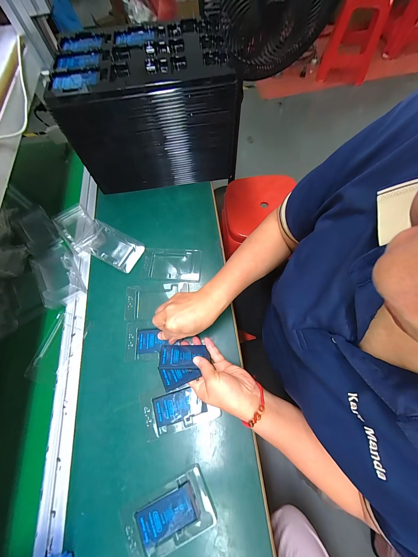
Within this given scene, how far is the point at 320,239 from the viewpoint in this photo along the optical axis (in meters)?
0.248

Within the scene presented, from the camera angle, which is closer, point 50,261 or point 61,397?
point 61,397

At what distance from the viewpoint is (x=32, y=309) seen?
0.462 metres

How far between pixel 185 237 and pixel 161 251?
64mm

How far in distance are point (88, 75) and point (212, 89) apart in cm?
22.5

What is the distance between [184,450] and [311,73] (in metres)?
2.602

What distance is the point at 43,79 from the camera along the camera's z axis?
1.592ft

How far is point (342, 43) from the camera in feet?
5.509

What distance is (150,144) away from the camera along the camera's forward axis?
1.532ft

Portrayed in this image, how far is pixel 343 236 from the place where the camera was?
220 millimetres

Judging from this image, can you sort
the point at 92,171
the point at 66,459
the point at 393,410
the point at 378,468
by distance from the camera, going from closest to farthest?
the point at 393,410, the point at 378,468, the point at 66,459, the point at 92,171

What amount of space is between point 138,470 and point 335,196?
1.546 feet

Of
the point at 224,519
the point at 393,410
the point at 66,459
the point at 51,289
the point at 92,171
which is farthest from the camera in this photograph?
the point at 92,171

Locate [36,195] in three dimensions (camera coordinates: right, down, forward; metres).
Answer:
(-0.580, -0.278, 0.733)

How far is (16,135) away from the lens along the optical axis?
1.245 ft

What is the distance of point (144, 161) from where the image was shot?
50.1cm

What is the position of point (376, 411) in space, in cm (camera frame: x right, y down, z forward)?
(15.0, 11.8, 19.4)

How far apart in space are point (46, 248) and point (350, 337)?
599 millimetres

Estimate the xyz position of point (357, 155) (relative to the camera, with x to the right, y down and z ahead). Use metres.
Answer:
(0.146, -0.120, 0.214)

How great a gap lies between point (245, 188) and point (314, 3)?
0.474m

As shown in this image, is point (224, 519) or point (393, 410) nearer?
point (393, 410)

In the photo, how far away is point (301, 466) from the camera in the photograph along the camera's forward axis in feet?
1.001

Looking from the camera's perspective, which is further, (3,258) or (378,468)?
(3,258)
